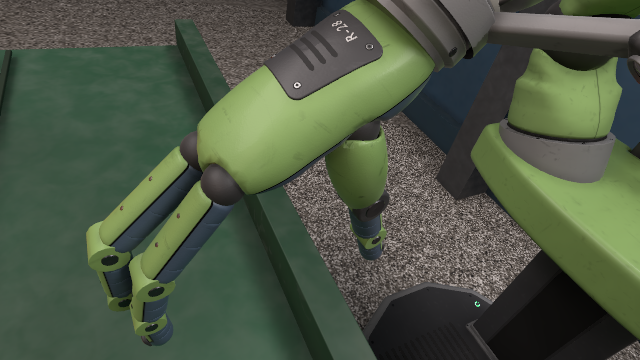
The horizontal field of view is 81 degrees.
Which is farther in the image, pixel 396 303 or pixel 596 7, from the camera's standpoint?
pixel 396 303

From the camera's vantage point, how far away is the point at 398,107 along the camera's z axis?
150 mm

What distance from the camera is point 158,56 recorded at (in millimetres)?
831

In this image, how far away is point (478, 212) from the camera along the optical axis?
1964 mm

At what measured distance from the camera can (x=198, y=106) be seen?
71.5cm

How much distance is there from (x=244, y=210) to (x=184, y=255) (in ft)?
1.301

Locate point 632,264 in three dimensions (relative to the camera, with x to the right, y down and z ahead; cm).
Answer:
(39.7, 10.7, 47.6)

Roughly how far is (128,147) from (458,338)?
1.041 meters

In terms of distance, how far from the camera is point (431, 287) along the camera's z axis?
1249 mm

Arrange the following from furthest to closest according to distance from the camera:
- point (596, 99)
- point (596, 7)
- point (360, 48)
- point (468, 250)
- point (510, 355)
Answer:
point (468, 250), point (510, 355), point (596, 99), point (596, 7), point (360, 48)

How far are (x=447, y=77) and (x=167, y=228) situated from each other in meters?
2.379

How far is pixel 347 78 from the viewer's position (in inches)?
5.39

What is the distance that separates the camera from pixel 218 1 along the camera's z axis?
11.810 ft

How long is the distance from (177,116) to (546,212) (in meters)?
0.630

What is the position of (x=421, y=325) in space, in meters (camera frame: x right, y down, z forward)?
(0.309, 0.443, 1.140)

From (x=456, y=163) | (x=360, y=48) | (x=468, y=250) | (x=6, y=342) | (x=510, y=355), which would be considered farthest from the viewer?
(x=456, y=163)

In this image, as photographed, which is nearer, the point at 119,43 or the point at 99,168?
the point at 99,168

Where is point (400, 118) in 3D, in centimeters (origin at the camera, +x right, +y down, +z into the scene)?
(54.6, -41.7, 254.3)

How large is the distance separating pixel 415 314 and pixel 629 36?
1167 mm

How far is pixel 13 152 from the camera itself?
551mm

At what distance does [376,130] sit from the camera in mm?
152

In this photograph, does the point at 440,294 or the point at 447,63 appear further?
the point at 440,294

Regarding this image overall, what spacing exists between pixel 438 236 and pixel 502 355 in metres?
0.762
